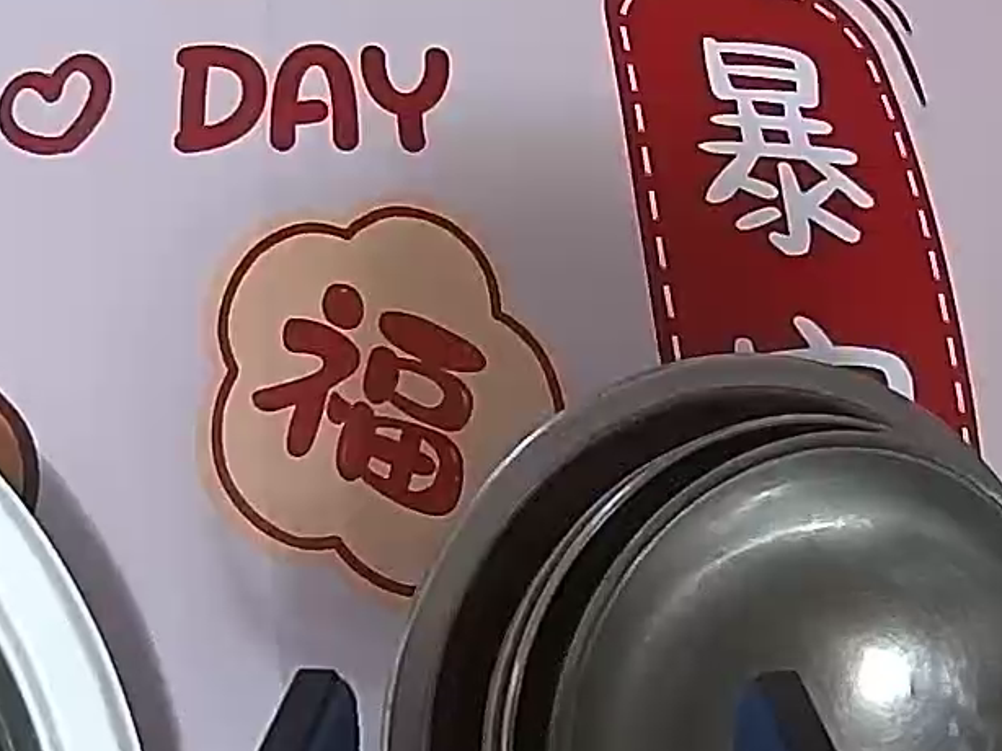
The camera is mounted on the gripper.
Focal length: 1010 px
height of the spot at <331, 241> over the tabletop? around 0.0 cm
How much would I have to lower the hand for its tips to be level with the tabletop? around 8.8 cm
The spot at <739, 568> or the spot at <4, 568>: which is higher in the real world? the spot at <739, 568>
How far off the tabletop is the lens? around 21.9 cm
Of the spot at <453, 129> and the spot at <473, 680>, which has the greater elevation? the spot at <473, 680>
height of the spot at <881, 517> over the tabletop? around 7.0 cm
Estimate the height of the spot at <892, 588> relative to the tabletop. around 6.8 cm
